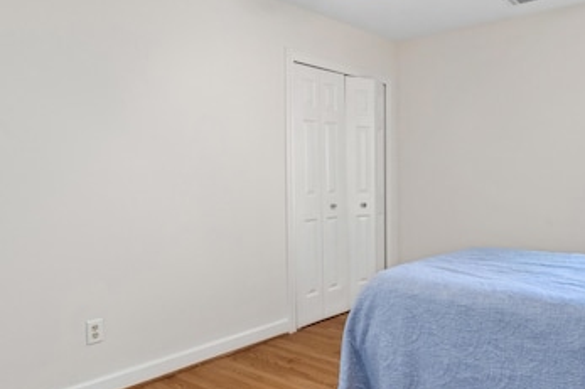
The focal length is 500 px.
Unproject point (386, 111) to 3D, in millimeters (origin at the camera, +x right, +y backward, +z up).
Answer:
(899, -4583, 777)

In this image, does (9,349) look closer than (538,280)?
No

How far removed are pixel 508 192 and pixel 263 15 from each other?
234 cm

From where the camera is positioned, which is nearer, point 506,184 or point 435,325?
point 435,325

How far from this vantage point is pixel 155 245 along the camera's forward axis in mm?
3086

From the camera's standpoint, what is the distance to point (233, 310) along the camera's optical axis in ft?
11.4

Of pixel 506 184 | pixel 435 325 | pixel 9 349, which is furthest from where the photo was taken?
pixel 506 184

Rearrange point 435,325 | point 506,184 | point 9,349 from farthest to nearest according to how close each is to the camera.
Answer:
point 506,184
point 9,349
point 435,325

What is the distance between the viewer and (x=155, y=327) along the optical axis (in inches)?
122

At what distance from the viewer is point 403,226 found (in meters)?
4.65

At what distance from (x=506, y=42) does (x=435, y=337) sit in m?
2.71

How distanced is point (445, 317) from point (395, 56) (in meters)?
3.11

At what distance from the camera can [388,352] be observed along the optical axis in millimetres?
2364

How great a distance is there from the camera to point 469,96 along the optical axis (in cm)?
408

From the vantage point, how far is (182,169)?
3.19 metres

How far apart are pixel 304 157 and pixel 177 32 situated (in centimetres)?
128

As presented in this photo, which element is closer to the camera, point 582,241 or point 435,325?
point 435,325

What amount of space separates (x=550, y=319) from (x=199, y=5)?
269 centimetres

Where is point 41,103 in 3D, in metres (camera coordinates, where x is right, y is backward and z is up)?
(-1.19, -2.66, 0.45)

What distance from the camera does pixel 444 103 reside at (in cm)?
427

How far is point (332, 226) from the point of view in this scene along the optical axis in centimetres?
418

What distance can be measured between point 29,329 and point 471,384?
6.84 feet

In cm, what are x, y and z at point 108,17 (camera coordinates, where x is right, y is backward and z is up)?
(-96, -287, 96)
